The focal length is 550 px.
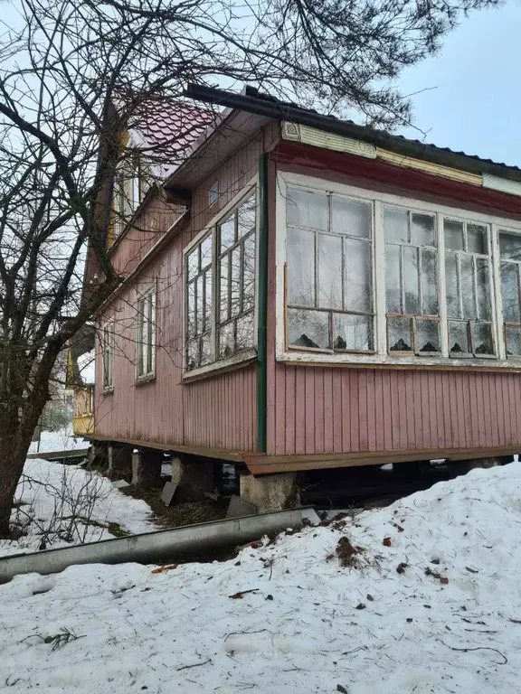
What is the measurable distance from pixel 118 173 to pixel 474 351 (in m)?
4.20

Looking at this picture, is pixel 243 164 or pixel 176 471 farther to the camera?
pixel 176 471

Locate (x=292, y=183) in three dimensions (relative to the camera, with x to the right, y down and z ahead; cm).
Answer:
(30, -153, 518)

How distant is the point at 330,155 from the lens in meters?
5.14

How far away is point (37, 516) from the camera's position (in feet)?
19.6

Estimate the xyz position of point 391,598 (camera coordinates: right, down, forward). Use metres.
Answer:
(0.74, 1.43, 3.14)

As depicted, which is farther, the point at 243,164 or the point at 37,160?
the point at 243,164

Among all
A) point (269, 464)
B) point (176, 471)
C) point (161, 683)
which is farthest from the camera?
point (176, 471)

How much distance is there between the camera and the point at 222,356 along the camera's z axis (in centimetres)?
599

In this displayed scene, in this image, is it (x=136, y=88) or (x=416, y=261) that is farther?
(x=416, y=261)

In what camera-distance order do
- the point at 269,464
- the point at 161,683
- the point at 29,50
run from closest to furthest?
the point at 161,683 → the point at 29,50 → the point at 269,464

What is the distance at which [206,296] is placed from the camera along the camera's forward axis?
6.69 meters

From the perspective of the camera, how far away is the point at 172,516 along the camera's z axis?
688cm

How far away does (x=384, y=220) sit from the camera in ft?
19.0

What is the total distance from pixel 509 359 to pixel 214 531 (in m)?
4.11

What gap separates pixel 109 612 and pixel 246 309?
306 cm

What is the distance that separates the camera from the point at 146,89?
4148 mm

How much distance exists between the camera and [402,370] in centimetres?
563

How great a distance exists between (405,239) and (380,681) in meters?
4.55

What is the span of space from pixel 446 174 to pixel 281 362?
103 inches

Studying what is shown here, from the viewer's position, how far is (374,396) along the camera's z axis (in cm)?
545

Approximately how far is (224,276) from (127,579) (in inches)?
134

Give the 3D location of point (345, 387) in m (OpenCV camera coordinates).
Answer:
(0.81, 0.39, 5.28)
